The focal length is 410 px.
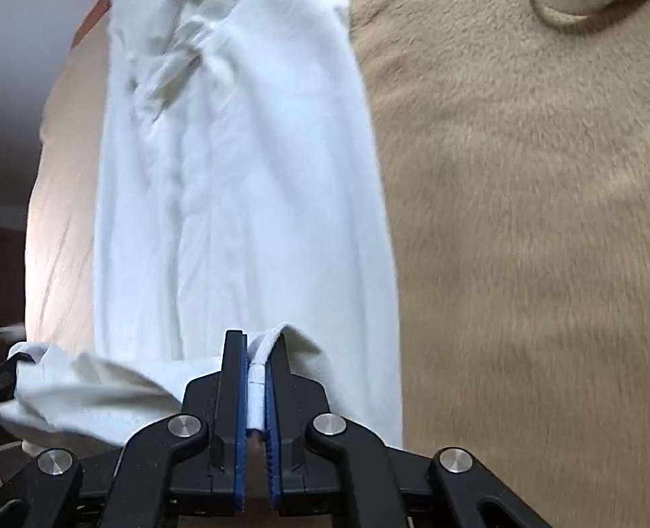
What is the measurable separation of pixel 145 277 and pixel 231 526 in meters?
0.154

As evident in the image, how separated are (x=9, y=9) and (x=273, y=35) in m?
0.576

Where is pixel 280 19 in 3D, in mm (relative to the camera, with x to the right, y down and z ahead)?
(-17, -118, 175)

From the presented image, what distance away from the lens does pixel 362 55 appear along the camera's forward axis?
0.162m

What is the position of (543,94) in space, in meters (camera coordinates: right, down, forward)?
(0.077, -0.054, 0.117)

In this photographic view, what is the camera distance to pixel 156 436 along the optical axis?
0.073 meters

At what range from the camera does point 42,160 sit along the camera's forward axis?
446mm

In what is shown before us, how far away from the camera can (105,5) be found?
409mm

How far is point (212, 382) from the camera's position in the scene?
0.097 m

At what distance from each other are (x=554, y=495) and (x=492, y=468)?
0.082 feet

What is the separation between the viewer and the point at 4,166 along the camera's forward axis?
3.230ft

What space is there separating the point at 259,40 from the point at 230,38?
31 mm

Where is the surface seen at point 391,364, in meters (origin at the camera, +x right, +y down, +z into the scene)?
(0.023, 0.034, 0.138)

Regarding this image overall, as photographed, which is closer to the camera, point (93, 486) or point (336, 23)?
point (93, 486)

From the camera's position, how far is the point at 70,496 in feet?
0.180

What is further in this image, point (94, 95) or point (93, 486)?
point (94, 95)

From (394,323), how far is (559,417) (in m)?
0.066

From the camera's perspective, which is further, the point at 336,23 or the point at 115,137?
the point at 115,137

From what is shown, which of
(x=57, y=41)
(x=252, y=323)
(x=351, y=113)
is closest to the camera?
(x=351, y=113)

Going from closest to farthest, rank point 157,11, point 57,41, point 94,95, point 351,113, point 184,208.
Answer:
1. point 351,113
2. point 184,208
3. point 157,11
4. point 94,95
5. point 57,41

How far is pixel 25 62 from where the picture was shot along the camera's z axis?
54.7 cm

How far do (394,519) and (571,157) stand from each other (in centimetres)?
11.3

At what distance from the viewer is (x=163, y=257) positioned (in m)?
0.224
